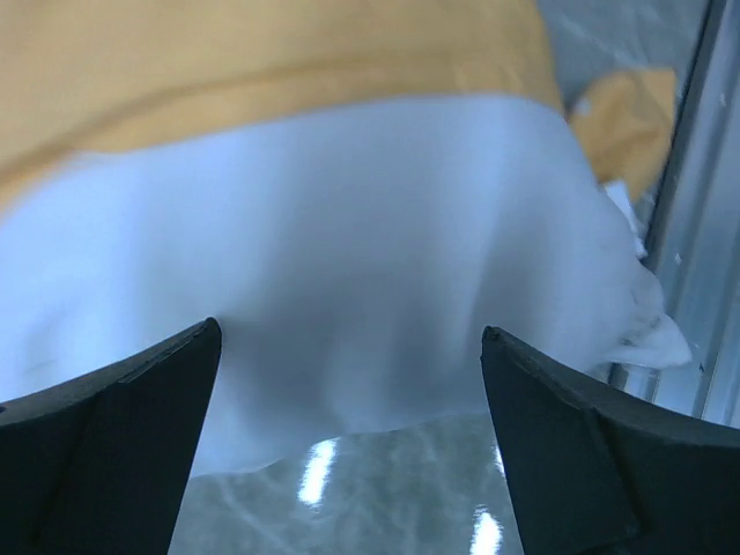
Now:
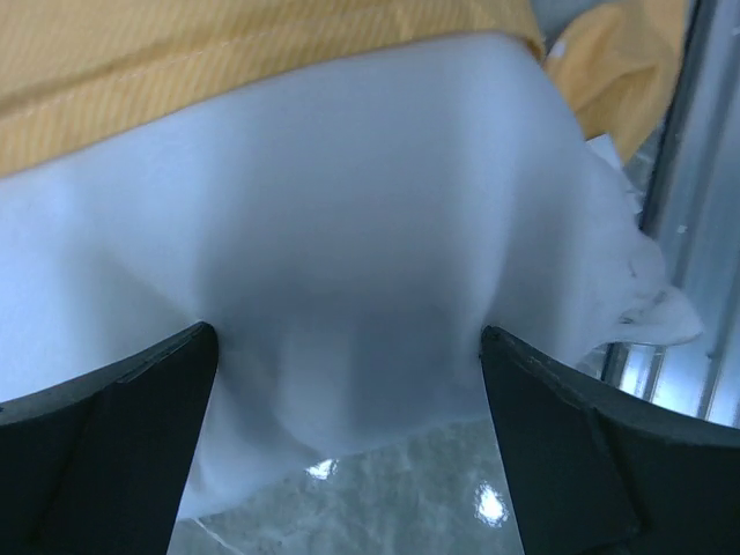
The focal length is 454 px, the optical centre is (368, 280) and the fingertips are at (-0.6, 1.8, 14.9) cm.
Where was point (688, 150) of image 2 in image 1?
[683, 195]
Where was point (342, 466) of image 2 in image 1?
[372, 455]
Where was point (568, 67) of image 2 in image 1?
[588, 123]
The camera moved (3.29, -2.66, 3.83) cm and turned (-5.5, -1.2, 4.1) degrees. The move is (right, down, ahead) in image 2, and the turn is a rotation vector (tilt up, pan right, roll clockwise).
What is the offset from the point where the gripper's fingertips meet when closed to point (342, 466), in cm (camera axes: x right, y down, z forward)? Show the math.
Match in image 1: (372, 455)
Lens distortion: small
With the camera's turn undone = (372, 455) rotated by (5.5, 1.2, -4.1) degrees = (392, 406)
Disparity in y = 406 − 466 = -60 px
Pixels from centre = 406 − 280 = 126 px
Depth = (focal length × move down − pixels from centre × move ahead) / disparity = (454 × (-2.66) − 126 × 3.83) / (-60) = (-1207.64 − 482.58) / (-60) = -1690.22 / (-60) = 28.2 cm
Right of the camera = (x − centre x) × depth / focal length = (342 − 368) × 28.2 / 454 = -1.6 cm
Down from the camera = (y − centre y) × depth / focal length = (466 − 280) × 28.2 / 454 = 11.6 cm
From the fingertips = (right, down, depth) − fingertips = (-1.6, 11.6, 28.2) − (-0.6, 1.8, 14.9) = (-1.0, 9.8, 13.3) cm
Between the fingers? no
